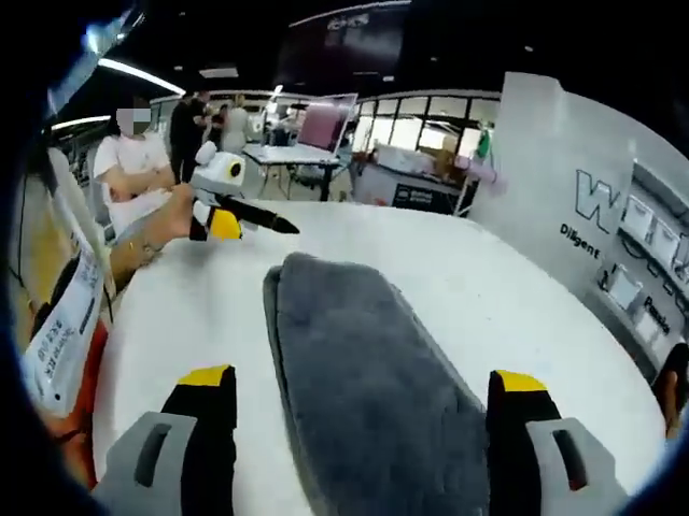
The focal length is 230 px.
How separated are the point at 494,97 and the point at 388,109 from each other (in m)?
2.778

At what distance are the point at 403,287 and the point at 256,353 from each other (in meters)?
0.268

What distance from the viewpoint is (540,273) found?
66.3 centimetres

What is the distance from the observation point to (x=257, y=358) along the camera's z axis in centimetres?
21.3

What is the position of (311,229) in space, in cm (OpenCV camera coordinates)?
(-11.6, -9.9, 56.6)

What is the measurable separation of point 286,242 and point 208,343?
301mm

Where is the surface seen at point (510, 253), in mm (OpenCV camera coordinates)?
(638, -63, 793)

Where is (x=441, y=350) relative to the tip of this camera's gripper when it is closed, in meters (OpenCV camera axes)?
(0.099, 0.053, 0.143)

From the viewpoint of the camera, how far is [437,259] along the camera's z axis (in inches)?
21.63

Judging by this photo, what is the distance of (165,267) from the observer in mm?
301

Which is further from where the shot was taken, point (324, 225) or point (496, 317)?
point (324, 225)

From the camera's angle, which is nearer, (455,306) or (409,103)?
(455,306)

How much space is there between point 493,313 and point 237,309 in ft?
1.411

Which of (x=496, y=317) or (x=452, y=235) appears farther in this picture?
(x=452, y=235)

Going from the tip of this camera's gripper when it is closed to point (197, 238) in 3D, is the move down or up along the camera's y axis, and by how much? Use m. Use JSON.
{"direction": "up", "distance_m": 0.103}

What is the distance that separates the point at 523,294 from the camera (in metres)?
0.471

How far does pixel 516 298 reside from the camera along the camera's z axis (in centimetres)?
44.4

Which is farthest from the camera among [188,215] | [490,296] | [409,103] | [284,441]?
[409,103]

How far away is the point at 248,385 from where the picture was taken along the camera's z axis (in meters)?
0.181

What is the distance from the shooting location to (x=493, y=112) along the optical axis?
182.4 cm

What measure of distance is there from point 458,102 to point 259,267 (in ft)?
12.941

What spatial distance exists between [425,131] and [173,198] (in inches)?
162.62

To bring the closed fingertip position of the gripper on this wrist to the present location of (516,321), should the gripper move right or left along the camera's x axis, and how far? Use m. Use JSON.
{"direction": "right", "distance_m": 0.295}

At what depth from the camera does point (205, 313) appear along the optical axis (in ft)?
0.806

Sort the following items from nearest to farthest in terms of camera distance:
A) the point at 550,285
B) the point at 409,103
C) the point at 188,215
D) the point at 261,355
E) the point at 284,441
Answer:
the point at 284,441 < the point at 261,355 < the point at 188,215 < the point at 550,285 < the point at 409,103

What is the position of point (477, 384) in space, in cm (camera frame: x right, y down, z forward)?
(14.7, 14.2, 22.5)

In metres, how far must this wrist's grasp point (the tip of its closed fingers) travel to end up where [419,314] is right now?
0.225
